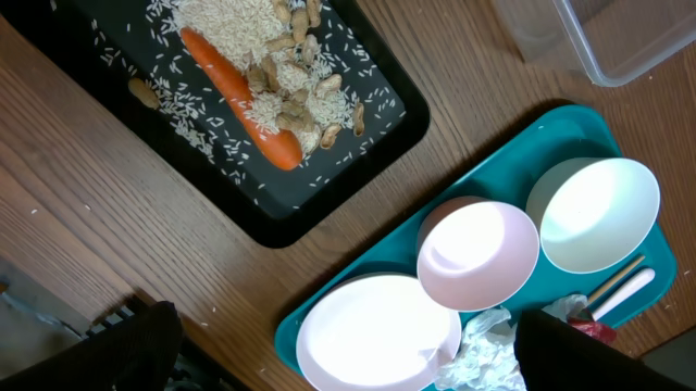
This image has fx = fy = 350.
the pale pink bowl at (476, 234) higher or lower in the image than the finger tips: higher
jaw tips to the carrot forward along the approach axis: 0.21 meters
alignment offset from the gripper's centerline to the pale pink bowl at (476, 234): right by 0.13 meters and down by 0.12 meters
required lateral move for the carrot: left
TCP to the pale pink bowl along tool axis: 0.24 meters
